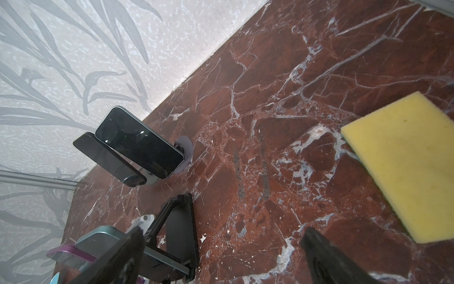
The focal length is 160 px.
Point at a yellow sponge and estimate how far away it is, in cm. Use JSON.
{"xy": [401, 140], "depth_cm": 15.5}
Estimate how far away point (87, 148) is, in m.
0.317
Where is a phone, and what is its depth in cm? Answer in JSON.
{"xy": [122, 131], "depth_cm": 27.7}
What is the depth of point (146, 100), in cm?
55.0
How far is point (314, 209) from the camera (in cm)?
19.5
